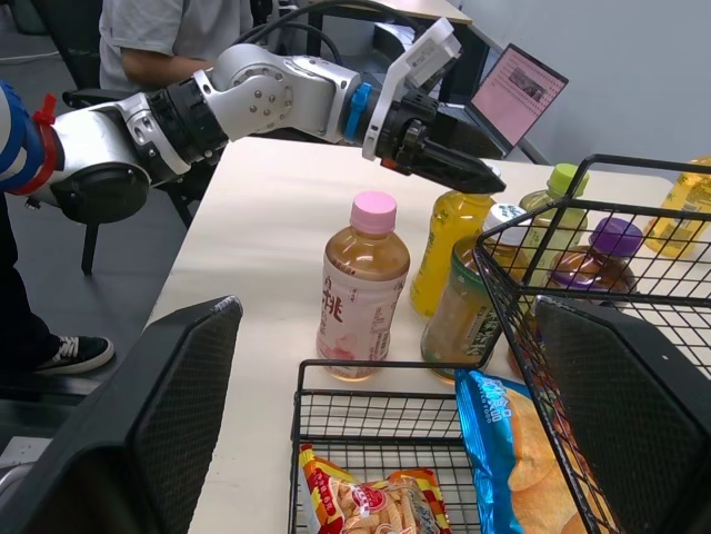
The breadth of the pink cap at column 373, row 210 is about 0.029 meters.
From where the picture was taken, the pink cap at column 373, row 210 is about 0.277 meters away.
